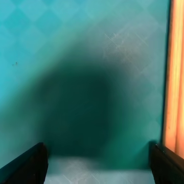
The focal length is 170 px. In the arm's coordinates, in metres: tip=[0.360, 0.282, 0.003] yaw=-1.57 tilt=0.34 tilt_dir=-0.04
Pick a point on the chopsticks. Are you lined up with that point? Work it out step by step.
Chopsticks: pixel (177, 76)
Going straight down, the gripper lands at: (98, 147)
Error right in the image ≈ 0.044 m
Error up in the image ≈ 0.043 m
Image right, in the arm's axes = (cos(yaw), sin(yaw)) = (cos(-1.57), sin(-1.57)) = (0.001, -1.000)
Image up, in the arm's axes = (-sin(yaw), cos(yaw)) = (1.000, 0.001)
Move = error right × image right + error up × image up = 0.044 × (0.001, -1.000) + 0.043 × (1.000, 0.001) = (0.043, -0.044) m
Target = tip + move = (0.360, 0.282) + (0.043, -0.044) = (0.403, 0.238) m
Length of the move = √(0.043² + (-0.044)²) = 0.062 m
Lined up (within 0.02 m)? 0.062 ≥ 0.02, so no
